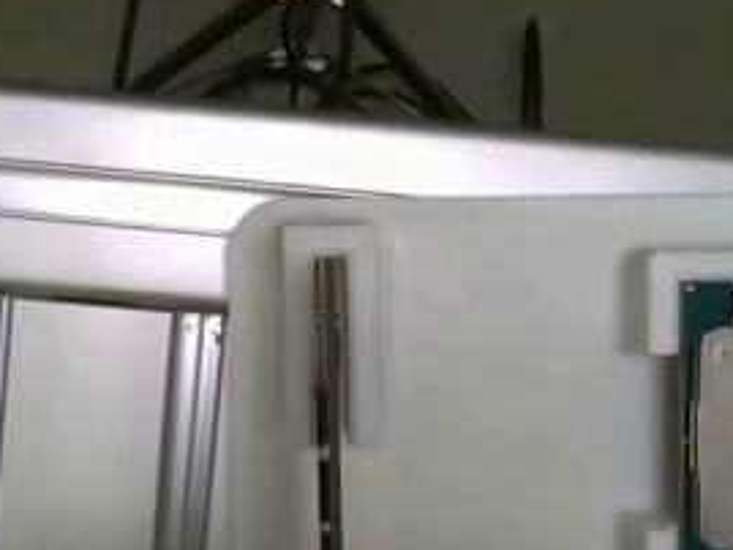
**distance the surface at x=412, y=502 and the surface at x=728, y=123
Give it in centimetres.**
Straight line: 95.6 cm.

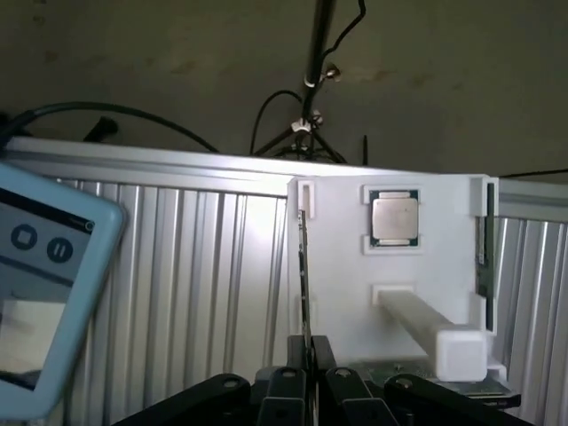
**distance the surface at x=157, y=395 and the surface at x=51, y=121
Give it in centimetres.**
Straight line: 118.4 cm.

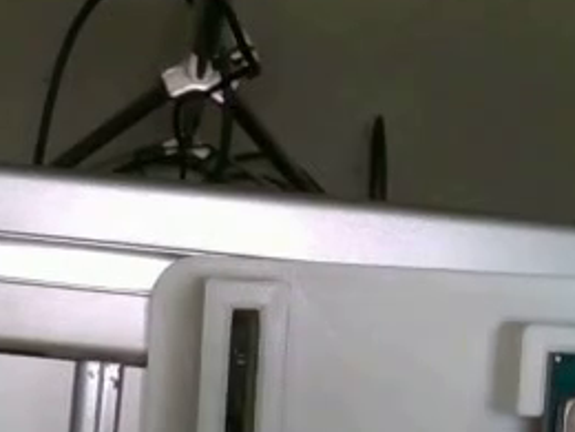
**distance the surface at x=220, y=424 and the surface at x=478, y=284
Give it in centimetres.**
Straight line: 6.1 cm.

